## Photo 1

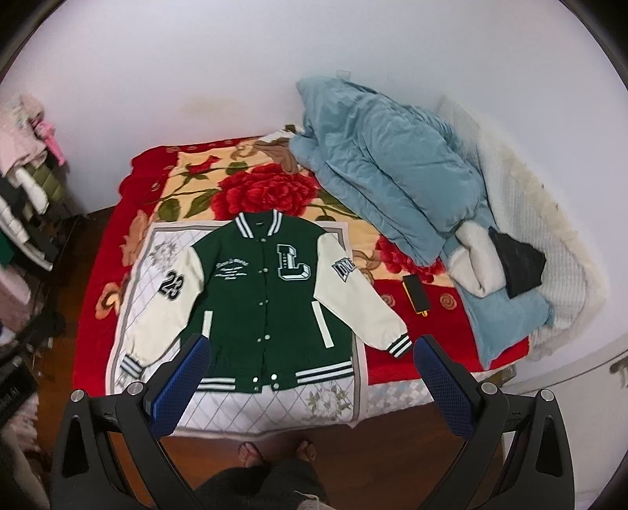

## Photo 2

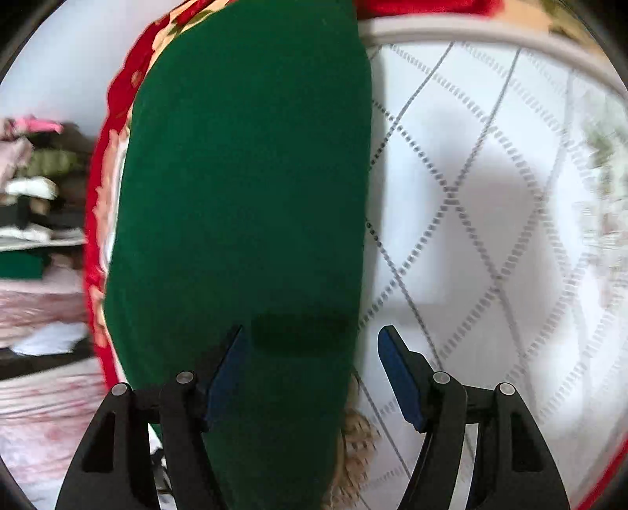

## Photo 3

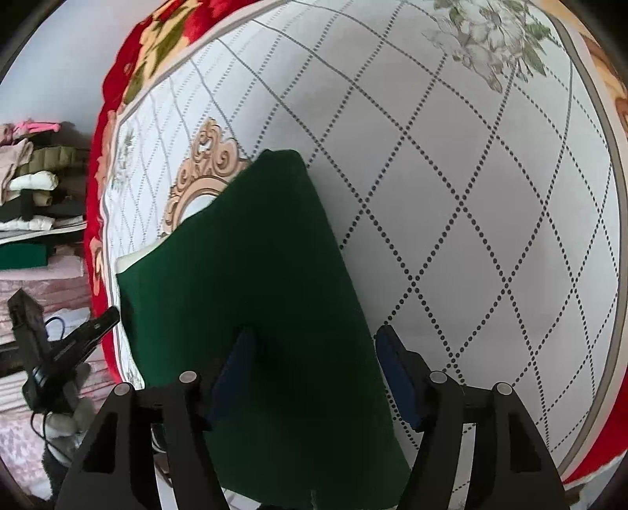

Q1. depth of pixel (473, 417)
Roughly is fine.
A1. Approx. 60 mm.

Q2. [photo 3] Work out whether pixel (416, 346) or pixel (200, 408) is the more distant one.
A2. Pixel (416, 346).

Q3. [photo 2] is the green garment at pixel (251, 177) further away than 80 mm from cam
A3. Yep.

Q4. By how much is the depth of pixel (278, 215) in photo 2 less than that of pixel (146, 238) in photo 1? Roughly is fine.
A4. 673 mm.

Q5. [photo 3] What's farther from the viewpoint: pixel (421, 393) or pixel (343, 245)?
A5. Pixel (343, 245).

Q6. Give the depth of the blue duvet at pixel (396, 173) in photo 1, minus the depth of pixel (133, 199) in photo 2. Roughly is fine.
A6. 686 mm.

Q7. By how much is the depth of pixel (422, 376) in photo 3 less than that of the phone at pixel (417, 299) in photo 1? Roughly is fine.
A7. 756 mm.

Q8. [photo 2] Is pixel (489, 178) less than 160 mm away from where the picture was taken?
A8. Yep.

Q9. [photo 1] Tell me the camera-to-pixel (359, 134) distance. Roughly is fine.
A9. Approx. 903 mm.

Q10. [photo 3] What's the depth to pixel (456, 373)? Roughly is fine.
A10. Approx. 130 mm.

